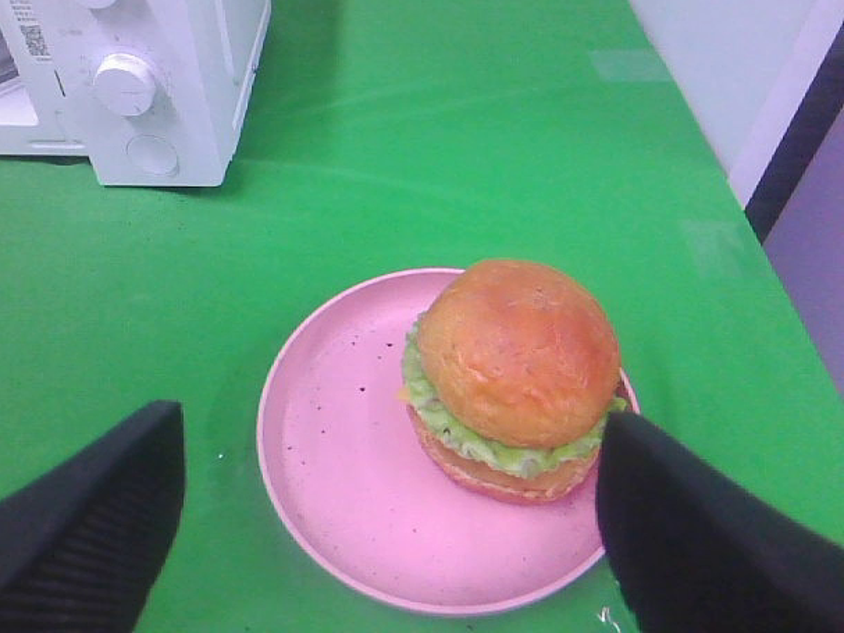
### How far left or right should I steer the arm to line up with the burger?
Right by 5.2 centimeters

### so is the pink speckled plate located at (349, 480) left of the tool tip or what
Yes

### Is the burger beyond where the jaws end up after a 8 centimeters advance along their pointing direction?
Yes

### how far forward must the claw go to be level with the pink speckled plate
Roughly 21.7 centimeters

